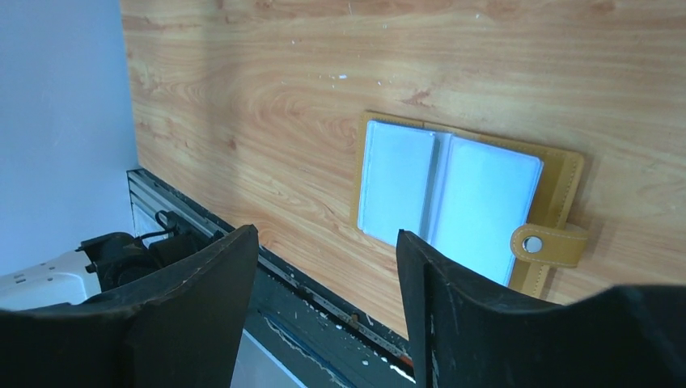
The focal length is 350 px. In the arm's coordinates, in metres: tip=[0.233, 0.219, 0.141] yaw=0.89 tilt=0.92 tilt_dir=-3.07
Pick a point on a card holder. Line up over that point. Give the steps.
Card holder: at (556, 250)
Spot straight below the gripper: (448, 185)
Offset right in the image ≈ 0.069 m
Offset up in the image ≈ -0.025 m
Image right, in the arm's axes = (cos(yaw), sin(yaw)) = (cos(0.89), sin(0.89)) = (0.629, 0.777)
Image up, in the arm's axes = (-sin(yaw), cos(yaw)) = (-0.777, 0.629)
Move = offset right × image right + offset up × image up = 0.069 × (0.629, 0.777) + (-0.025) × (-0.777, 0.629) = (0.063, 0.038) m
Goal = tip + move = (0.233, 0.219) + (0.063, 0.038) = (0.296, 0.257) m
Length of the move = √(0.063² + 0.038²) = 0.074 m
Already lined up (within 0.02 m)? 0.074 ≥ 0.02, so no
